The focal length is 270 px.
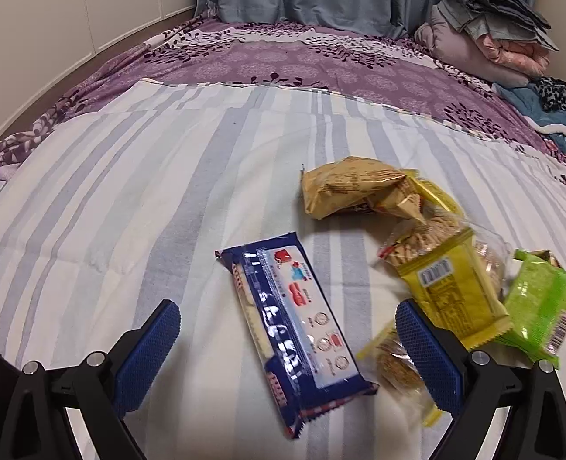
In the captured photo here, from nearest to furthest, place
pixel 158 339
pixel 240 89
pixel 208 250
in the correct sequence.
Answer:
pixel 158 339 < pixel 208 250 < pixel 240 89

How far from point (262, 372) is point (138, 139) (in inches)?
11.72

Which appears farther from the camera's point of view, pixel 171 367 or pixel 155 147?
pixel 155 147

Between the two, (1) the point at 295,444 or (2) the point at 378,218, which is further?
(2) the point at 378,218

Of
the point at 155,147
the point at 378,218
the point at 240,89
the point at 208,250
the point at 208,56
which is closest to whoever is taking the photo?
the point at 208,250

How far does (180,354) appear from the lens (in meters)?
0.139

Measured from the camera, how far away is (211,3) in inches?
37.11

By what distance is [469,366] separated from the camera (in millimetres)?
61

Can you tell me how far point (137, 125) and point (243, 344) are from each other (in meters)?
0.327

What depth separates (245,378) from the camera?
13.6cm

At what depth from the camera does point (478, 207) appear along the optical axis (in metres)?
0.233

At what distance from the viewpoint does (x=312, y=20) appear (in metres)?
1.018

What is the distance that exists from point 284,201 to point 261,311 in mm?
106

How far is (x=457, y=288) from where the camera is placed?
0.133 meters

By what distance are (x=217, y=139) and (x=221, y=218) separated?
129mm

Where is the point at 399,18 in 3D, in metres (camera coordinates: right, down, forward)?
(0.572, -1.043, 0.929)

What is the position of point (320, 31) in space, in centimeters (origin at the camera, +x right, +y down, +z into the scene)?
(16.6, -88.1, 94.7)

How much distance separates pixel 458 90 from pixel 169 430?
3.635ft

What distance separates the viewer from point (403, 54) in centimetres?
87.2

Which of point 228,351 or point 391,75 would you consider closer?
point 228,351

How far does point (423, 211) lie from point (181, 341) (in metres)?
0.193

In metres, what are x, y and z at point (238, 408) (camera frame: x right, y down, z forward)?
(-0.025, 0.100, 0.125)

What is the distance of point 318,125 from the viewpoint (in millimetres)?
316
